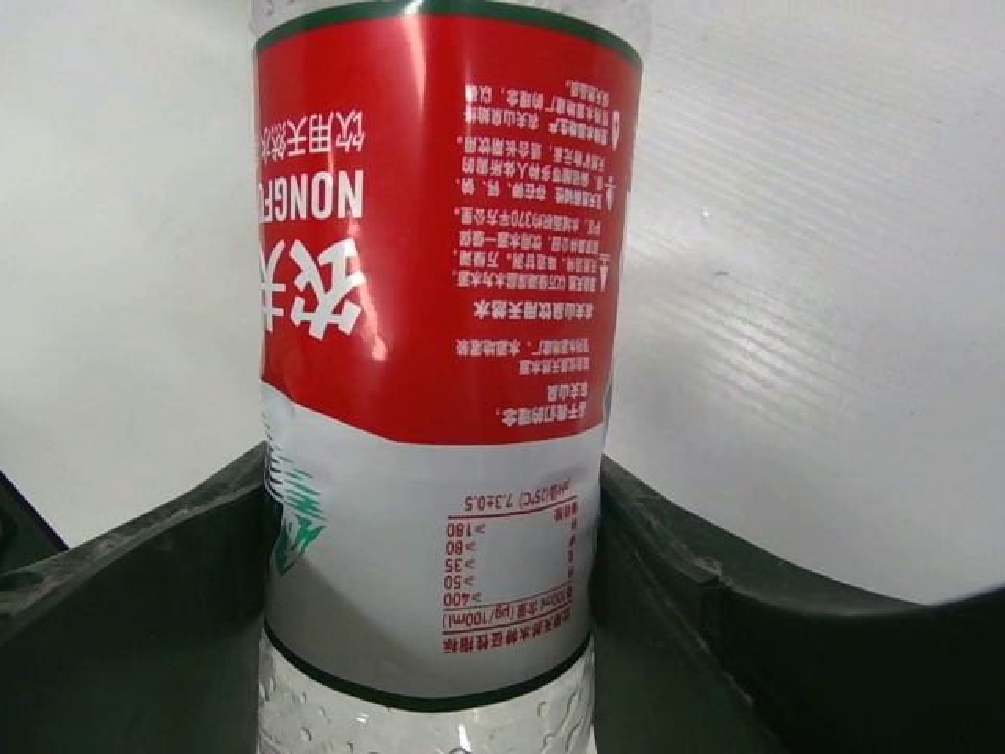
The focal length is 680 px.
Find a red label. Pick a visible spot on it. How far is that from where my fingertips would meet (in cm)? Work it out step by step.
Where the fingertips would meet: at (430, 457), depth ~ 14.9 cm
Red label: at (449, 121), depth ~ 8.4 cm
Forward = object depth - fingertip depth = 8.4 - 14.9 = -6.5 cm
Right of the fingertips ~ 0.3 cm
Down from the fingertips ~ -5.0 cm
Total distance = sqrt(forward**2 + right**2 + down**2) = sqrt((-6.5)**2 + 0.3**2 + (-5.0)**2) = 8.2 cm
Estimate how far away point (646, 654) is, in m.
0.096
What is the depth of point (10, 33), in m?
0.458
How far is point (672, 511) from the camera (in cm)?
10.5
